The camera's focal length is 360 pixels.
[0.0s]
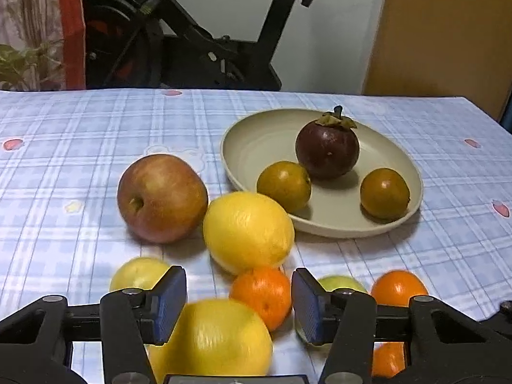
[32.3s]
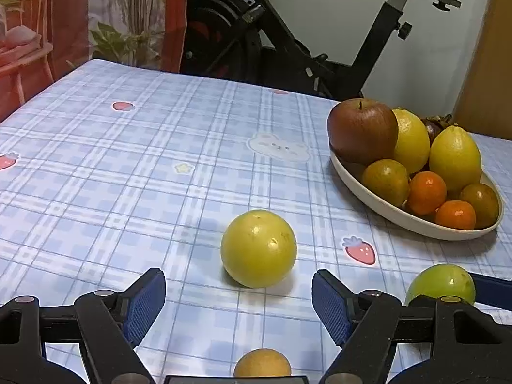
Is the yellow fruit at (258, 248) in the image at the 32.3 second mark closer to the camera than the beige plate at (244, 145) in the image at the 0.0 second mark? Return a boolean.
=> True
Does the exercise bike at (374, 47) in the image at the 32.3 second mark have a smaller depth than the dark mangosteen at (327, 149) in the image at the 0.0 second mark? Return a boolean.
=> False
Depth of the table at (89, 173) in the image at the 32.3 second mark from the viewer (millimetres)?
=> 292
